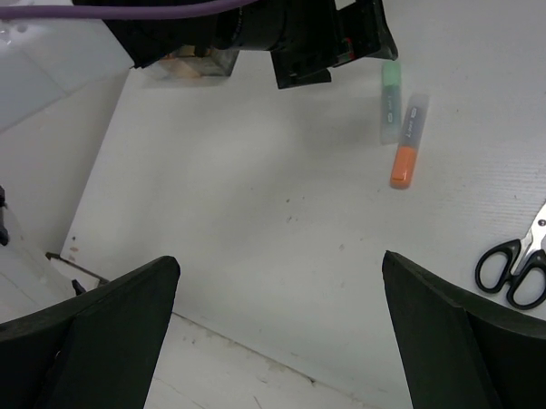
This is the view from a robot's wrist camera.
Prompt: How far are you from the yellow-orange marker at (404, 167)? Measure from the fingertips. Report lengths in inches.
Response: roughly 12.2 inches

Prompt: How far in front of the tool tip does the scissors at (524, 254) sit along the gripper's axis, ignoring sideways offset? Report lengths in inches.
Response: roughly 4.4 inches

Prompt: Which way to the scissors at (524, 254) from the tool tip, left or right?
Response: right

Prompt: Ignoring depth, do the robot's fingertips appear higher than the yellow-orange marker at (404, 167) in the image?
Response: no

